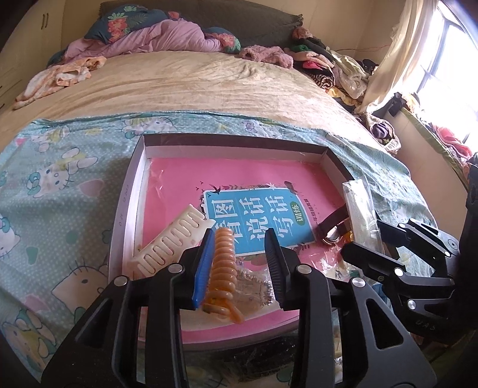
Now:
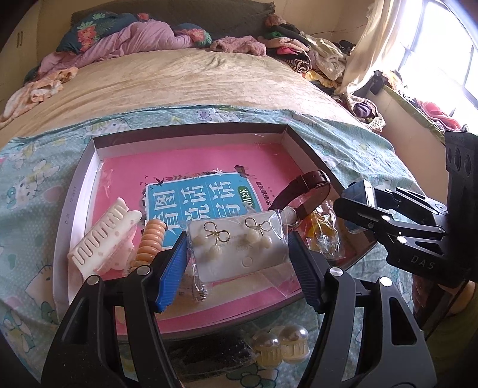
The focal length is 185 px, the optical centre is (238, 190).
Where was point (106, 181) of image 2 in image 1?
[157, 182]
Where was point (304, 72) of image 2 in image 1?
[327, 88]
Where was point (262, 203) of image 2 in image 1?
[310, 219]
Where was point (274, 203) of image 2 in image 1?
[325, 220]
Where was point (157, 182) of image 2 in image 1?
[214, 190]
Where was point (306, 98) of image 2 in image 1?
[333, 117]
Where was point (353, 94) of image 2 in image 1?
[372, 114]
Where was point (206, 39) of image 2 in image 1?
[236, 45]
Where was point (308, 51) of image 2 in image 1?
[332, 67]
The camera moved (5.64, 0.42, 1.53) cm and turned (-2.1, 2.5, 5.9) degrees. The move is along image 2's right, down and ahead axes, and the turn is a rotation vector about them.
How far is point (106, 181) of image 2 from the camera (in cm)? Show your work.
In image 1: (157, 182)
Lens distortion: too large to triangulate
Depth ~ 18.6 cm
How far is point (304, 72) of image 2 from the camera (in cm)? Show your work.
In image 1: (327, 88)
Lens distortion: too large to triangulate
Depth ~ 126.9 cm
